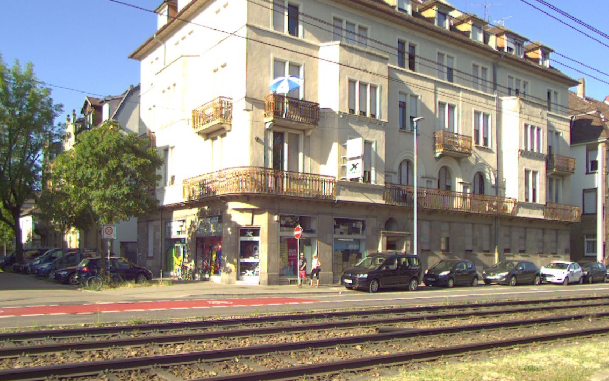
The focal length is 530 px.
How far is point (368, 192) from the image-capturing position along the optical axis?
3126 centimetres

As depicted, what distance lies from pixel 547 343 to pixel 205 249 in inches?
889

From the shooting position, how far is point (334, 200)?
1178 inches

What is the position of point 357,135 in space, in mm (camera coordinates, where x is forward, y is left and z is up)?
(30813, -2879, 2939)

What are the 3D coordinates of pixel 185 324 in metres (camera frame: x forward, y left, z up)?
(10.45, 2.42, -2.61)

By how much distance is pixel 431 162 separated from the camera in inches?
1421

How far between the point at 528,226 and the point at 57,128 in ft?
127

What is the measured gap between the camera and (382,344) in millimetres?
9135

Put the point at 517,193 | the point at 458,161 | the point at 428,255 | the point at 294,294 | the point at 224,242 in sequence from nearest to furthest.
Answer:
the point at 294,294 → the point at 224,242 → the point at 428,255 → the point at 458,161 → the point at 517,193

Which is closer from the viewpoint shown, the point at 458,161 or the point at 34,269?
the point at 34,269

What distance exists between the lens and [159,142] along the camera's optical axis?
108ft

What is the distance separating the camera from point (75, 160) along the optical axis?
78.6 feet

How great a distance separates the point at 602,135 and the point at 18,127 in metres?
50.1

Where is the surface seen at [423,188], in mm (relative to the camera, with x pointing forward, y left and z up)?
(34452, -7344, 45)

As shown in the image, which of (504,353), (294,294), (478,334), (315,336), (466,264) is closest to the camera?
(504,353)

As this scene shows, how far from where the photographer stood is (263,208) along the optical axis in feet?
89.5

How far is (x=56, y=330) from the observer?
8.80 m

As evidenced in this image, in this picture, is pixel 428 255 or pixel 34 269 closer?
pixel 34 269

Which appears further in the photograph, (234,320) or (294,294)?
(294,294)

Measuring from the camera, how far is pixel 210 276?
92.8 ft

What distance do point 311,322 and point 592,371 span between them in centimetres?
623

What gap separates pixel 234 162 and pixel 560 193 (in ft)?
103

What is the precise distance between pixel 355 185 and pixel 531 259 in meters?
20.1
